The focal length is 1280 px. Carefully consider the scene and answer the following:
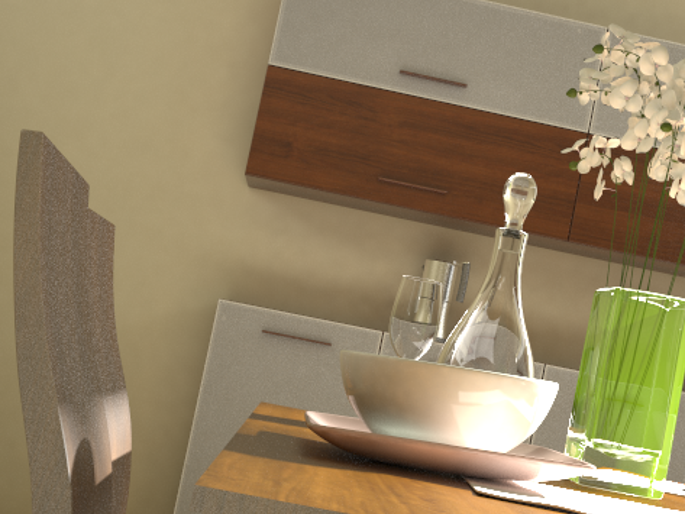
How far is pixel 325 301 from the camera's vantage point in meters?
4.80

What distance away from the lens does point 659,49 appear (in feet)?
5.19

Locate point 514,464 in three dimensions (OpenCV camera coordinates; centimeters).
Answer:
(16, 20, 121)

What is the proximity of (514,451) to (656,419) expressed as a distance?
22 centimetres

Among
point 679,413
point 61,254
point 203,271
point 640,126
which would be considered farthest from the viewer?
point 203,271

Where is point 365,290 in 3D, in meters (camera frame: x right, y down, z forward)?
(0.09, 0.12, 4.81)

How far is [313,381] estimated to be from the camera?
444cm

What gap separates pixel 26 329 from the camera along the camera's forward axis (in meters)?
1.05

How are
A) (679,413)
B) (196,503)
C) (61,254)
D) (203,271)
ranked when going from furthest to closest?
(203,271)
(679,413)
(61,254)
(196,503)

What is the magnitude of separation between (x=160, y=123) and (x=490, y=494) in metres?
3.86

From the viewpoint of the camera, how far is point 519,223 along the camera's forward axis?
1953 millimetres

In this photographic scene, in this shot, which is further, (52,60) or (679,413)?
(52,60)

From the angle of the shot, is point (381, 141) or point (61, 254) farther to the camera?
point (381, 141)

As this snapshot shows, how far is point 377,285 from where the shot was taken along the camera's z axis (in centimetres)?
481

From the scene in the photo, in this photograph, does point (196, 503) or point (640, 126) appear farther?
point (640, 126)

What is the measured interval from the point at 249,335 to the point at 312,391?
0.95 ft

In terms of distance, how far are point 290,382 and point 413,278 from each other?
101 inches

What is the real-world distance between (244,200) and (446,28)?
99 centimetres

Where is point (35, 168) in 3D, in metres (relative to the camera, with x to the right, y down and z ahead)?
(-0.25, -0.07, 1.06)

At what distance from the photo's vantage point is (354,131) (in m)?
4.51

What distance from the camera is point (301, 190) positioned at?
4.60 m

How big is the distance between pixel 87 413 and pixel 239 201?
361 centimetres

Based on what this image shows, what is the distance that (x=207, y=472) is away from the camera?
0.88 m
